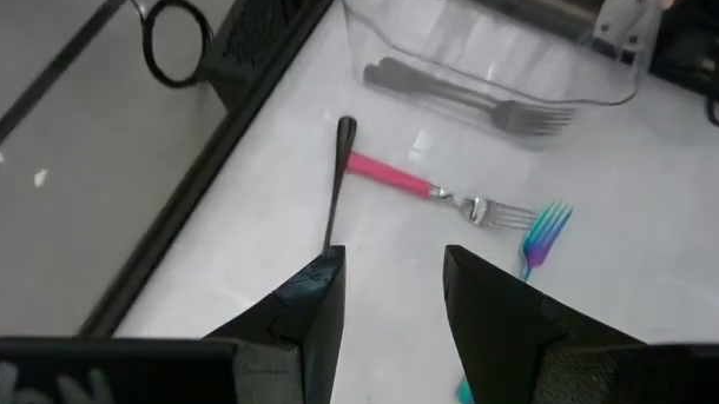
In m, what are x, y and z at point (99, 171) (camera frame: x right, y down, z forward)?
(-0.873, -0.103, 1.267)

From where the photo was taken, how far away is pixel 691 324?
1.133 ft

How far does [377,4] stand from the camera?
441mm

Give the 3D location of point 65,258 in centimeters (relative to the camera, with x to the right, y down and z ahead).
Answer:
(-92.6, 17.8, 118.6)

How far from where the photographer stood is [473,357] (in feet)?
0.283

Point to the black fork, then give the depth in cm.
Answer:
[337, 180], 37.0 cm

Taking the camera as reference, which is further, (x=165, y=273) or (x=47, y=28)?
(x=47, y=28)

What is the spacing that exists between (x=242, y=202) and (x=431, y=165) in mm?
191

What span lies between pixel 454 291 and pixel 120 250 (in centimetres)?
135.3

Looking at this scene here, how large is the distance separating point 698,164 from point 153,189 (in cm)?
134.2

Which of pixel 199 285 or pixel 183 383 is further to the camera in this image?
pixel 199 285

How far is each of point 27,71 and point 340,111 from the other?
1.582m

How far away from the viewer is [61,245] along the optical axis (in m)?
1.196

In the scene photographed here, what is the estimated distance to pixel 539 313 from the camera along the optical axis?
2.59 inches

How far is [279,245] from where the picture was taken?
1.180 feet

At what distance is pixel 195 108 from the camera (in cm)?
133.5

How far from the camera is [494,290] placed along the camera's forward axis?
0.076 metres
